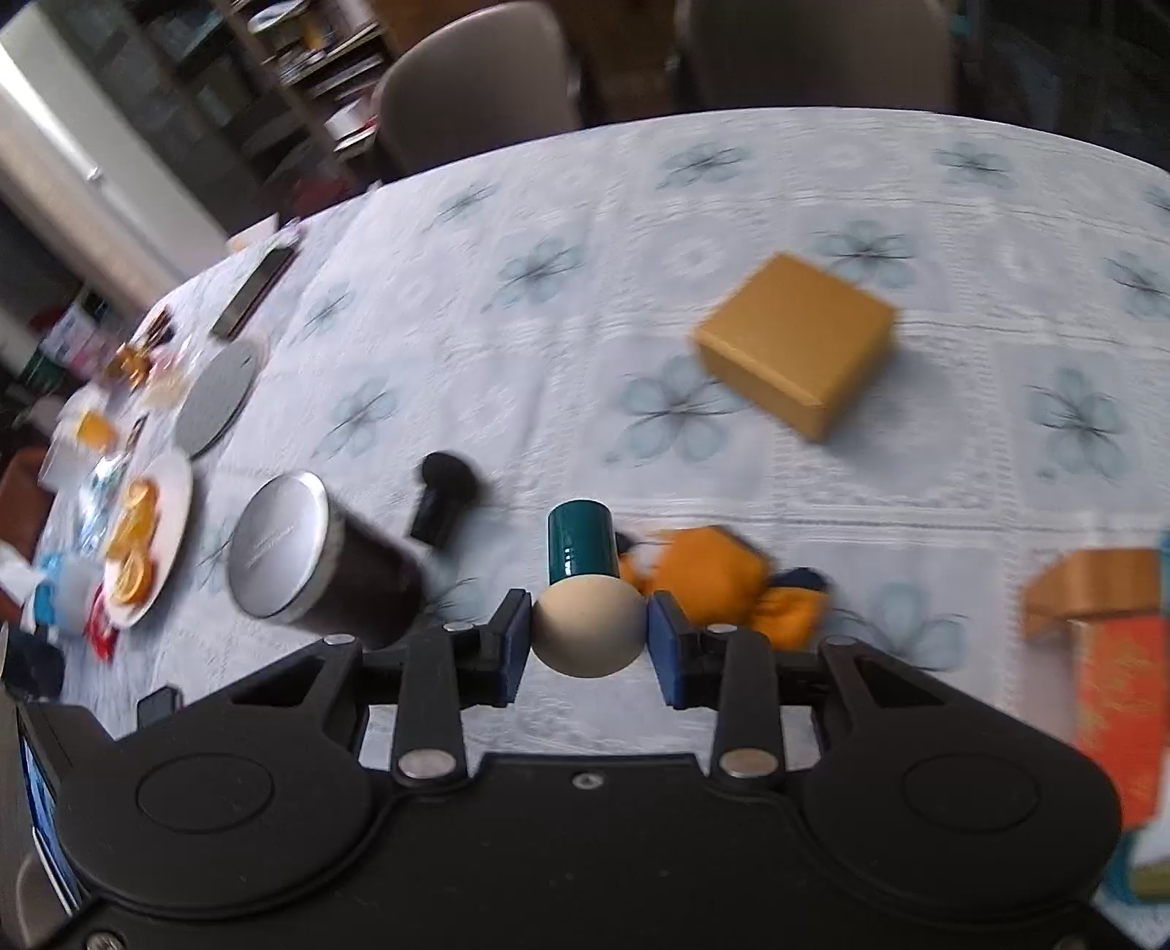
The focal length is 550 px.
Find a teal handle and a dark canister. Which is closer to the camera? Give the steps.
Teal handle: at (583, 546), depth ≈ 15.2 cm
Dark canister: at (311, 568), depth ≈ 23.1 cm
Compare the depths: 15.2 < 23.1
Closer: teal handle
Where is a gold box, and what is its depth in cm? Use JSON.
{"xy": [798, 341], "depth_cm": 27.0}
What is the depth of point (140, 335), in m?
0.785
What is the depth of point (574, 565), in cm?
14.6
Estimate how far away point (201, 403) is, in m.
0.531
